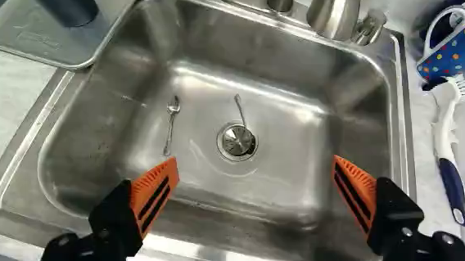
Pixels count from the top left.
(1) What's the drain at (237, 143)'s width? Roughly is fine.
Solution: Approximately 11 cm.
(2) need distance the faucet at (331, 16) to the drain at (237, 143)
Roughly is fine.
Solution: Approximately 41 cm.
